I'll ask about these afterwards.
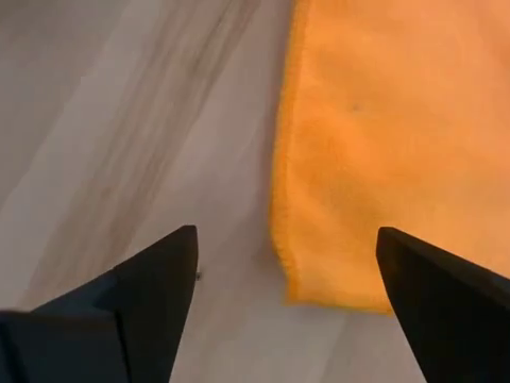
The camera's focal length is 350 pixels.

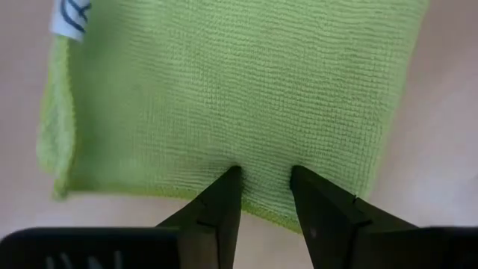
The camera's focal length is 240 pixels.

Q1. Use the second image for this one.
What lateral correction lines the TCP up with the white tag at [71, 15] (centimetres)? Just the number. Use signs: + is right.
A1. -7.6

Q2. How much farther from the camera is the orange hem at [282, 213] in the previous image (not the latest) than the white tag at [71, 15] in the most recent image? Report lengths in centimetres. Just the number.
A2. 4.7

